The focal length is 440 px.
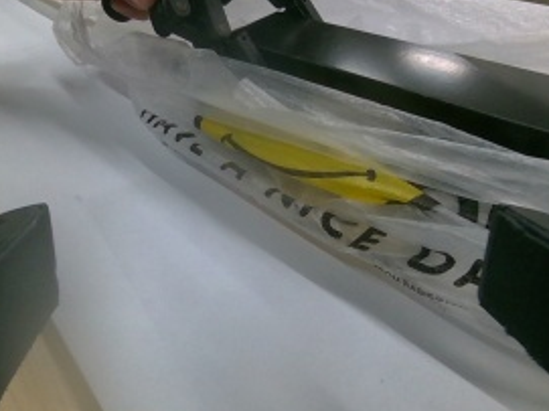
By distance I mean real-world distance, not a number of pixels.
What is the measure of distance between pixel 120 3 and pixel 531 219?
9.15 inches

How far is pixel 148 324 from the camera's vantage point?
15.5 centimetres

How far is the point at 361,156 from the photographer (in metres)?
0.163

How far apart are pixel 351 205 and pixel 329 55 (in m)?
0.087

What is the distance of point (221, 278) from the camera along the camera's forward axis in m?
0.172

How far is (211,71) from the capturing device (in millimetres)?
203

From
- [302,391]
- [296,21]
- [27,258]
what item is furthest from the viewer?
[296,21]

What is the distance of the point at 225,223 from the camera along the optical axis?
0.194 meters

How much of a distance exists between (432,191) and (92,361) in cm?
12.9

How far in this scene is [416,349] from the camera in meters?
0.152

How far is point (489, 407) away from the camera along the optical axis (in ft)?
0.454

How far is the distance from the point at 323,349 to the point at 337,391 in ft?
0.048

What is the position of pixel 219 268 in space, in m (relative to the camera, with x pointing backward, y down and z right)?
(-0.176, 0.025, -0.022)

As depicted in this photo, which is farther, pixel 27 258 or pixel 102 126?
pixel 102 126

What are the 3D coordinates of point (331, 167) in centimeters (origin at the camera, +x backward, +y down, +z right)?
(-16.8, -1.5, 2.1)

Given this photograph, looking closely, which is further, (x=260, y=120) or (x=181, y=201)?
(x=181, y=201)

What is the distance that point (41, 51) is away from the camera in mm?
353

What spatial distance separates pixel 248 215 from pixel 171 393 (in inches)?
3.36

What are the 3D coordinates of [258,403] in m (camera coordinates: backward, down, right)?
(-0.136, 0.060, -0.005)

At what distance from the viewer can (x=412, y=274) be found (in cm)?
15.9

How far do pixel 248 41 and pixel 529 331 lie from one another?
17.3 cm

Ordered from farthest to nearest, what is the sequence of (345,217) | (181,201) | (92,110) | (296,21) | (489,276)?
1. (92,110)
2. (296,21)
3. (181,201)
4. (345,217)
5. (489,276)
